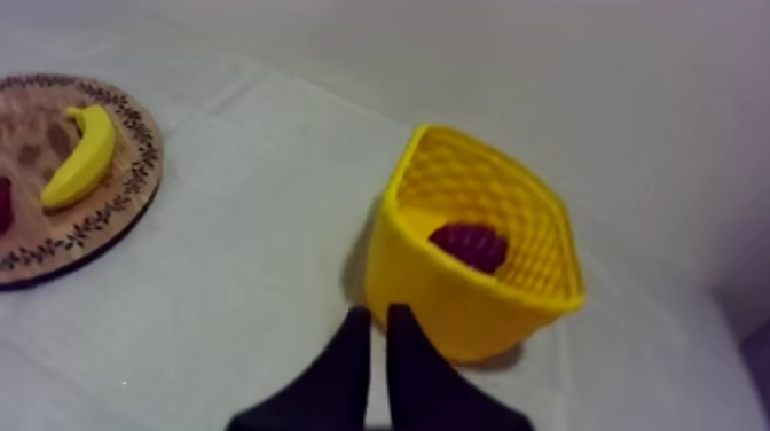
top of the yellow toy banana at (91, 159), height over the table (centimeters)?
3.3 centimetres
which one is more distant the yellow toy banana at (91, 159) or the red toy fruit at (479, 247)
The red toy fruit
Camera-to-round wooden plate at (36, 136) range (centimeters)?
33.1 centimetres
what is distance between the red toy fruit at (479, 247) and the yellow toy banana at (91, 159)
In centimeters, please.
36.0 centimetres
